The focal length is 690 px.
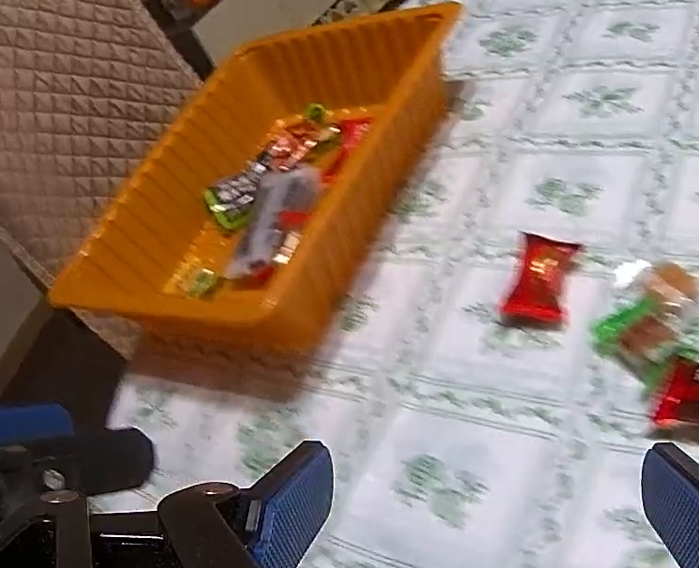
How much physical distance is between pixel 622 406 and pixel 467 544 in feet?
0.281

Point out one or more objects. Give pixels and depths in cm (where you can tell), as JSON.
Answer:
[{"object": "green-and-brown candy", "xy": [646, 315], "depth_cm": 27.8}, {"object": "orange tray", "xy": [387, 99]}]

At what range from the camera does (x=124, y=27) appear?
979 millimetres

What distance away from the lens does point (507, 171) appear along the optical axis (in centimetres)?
40.3

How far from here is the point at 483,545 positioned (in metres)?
0.260

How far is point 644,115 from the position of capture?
0.380 meters

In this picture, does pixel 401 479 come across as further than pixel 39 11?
No

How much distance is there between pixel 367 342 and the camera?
1.198 ft

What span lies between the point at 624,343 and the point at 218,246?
308 millimetres

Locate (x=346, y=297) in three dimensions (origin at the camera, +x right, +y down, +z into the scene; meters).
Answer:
(-0.002, 0.008, 0.397)

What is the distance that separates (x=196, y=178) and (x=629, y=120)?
31.1cm

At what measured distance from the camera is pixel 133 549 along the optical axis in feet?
0.288

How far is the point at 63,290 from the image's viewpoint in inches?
17.35

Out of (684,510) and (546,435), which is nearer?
(684,510)

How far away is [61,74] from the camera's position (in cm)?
92.9

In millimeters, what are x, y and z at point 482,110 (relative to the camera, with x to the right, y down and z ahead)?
(87, -118, 458)

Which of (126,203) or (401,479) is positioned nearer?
(401,479)

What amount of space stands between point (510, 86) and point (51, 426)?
0.366 metres
